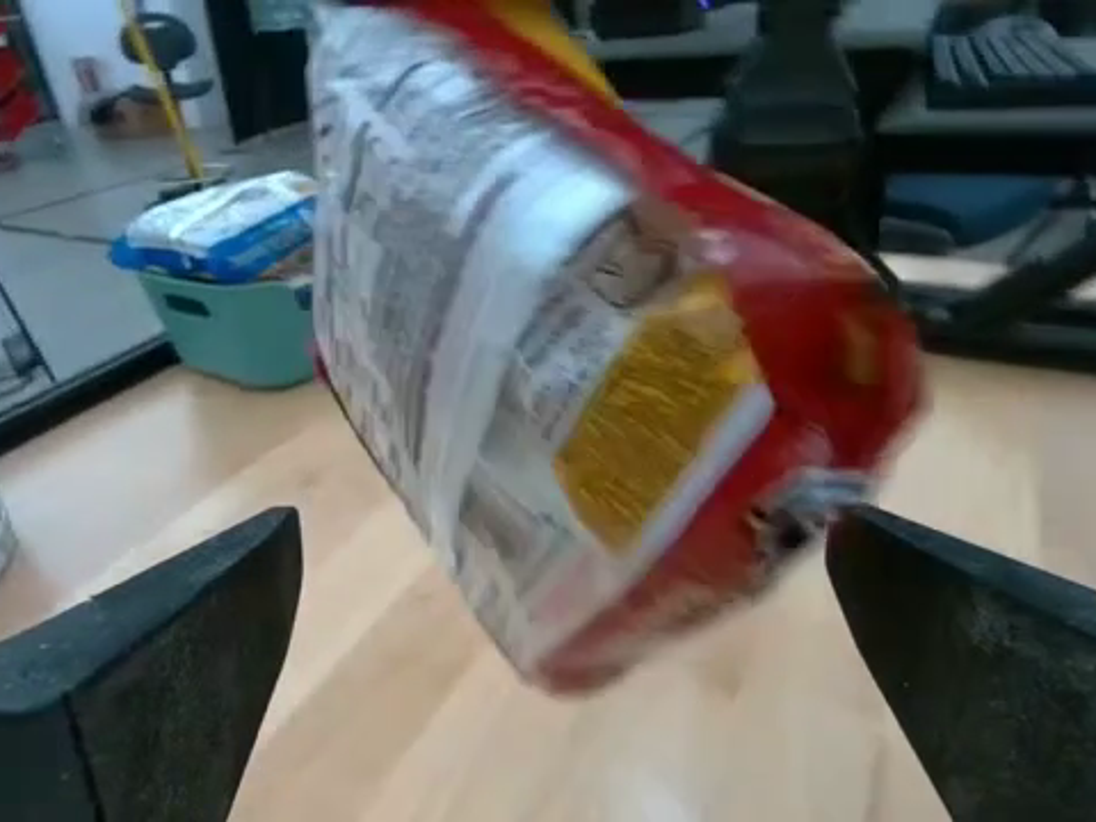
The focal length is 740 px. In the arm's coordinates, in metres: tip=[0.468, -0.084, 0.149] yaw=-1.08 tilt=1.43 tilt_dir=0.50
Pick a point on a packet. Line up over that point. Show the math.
Packet: pixel (590, 364)
Going straight down, the gripper lands at: (569, 547)
Error right in the image ≈ 0.002 m
Error up in the image ≈ -0.010 m (measured in the arm's xy plane; from this camera angle, the point appears above the landing spot)
Image right, in the arm's axes = (cos(yaw), sin(yaw)) = (cos(-1.08), sin(-1.08)) = (0.471, -0.882)
Image up, in the arm's axes = (-sin(yaw), cos(yaw)) = (0.882, 0.471)
Move = error right × image right + error up × image up = 0.002 × (0.471, -0.882) + (-0.010) × (0.882, 0.471) = (-0.008, -0.006) m
New position = tip + move = (0.468, -0.084) + (-0.008, -0.006) = (0.460, -0.090) m
Length of the move = √((-0.008)² + (-0.006)²) = 0.010 m
Lined up before the move (within 0.02 m)? 0.010 < 0.02, so yes
